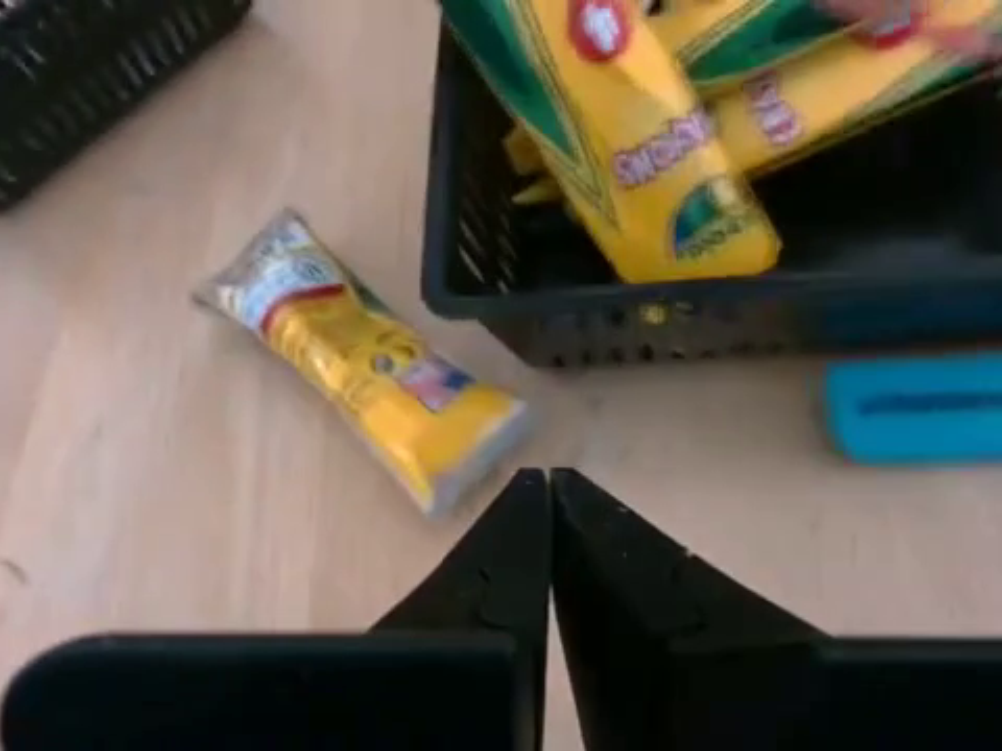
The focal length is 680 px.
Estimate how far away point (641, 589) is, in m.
0.067
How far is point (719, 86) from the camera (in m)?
0.154
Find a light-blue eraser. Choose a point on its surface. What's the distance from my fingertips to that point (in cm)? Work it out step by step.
Where the fingertips would meet: pixel (546, 496), depth ~ 10.9 cm
Light-blue eraser: pixel (967, 403), depth ~ 14.7 cm
Forward = object depth - fingertip depth = 14.7 - 10.9 = 3.8 cm
Right of the fingertips ~ 9.5 cm
Down from the fingertips ~ -1.4 cm
Total distance = sqrt(forward**2 + right**2 + down**2) = sqrt(3.8**2 + 9.5**2 + (-1.4)**2) = 10.3 cm
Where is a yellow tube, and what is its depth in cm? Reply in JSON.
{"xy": [364, 359], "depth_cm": 16.0}
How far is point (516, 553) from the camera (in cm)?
7.5
